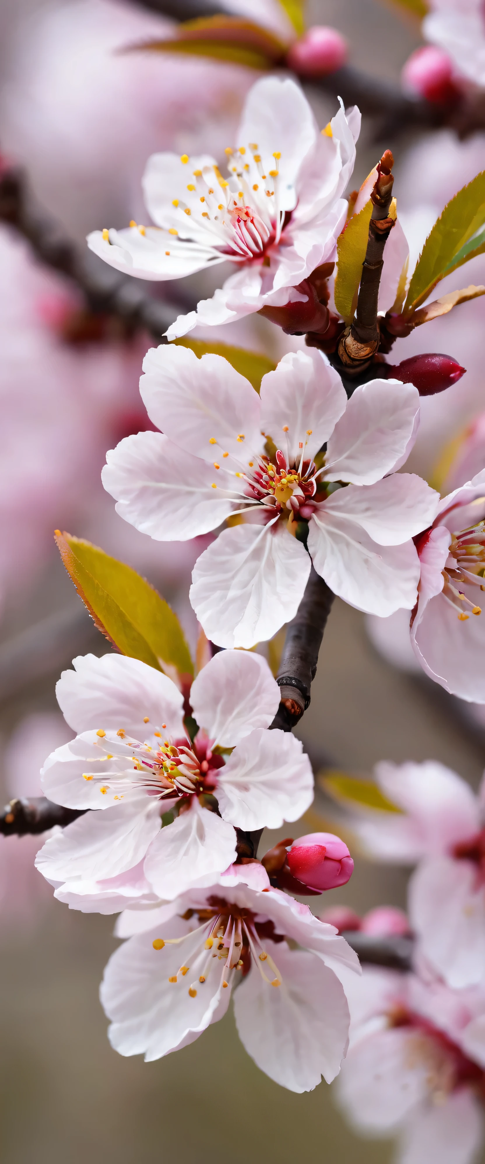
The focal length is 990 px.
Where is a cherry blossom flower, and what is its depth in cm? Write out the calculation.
Position in the image: (274, 485)
Edges: (130, 436), (414, 548)
Size in the image = √((414 − 130)² + (548 − 436)²) = 305 px
Physical size ≈ 3.4 cm
Depth = focal length × physical size / size in the image = 990 × 3.4 / 305 = 11.0 cm
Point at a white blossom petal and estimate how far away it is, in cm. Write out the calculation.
Position in the image: (293, 1020)
Edges: (279, 944), (307, 1090)
Size in the image = √((307 − 279)² + (1090 − 944)²) = 149 px
Physical size ≈ 1.7 cm
Depth = focal length × physical size / size in the image = 990 × 1.7 / 149 = 11.3 cm
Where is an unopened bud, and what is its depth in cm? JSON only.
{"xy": [427, 373], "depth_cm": 11.2}
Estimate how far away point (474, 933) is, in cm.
16.5
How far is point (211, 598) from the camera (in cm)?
10.6
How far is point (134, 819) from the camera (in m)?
0.11
